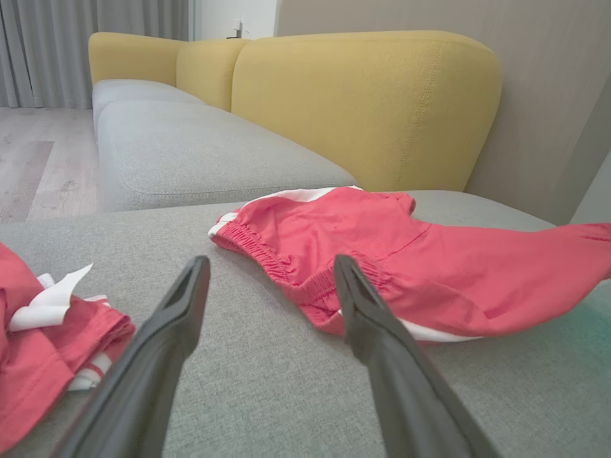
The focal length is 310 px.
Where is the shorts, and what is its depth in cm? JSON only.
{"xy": [405, 261], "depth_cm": 28.1}
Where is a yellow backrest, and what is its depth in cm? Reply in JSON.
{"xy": [366, 102], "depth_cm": 77.6}
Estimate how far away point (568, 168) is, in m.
0.696
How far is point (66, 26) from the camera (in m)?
2.650
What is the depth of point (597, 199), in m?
0.842
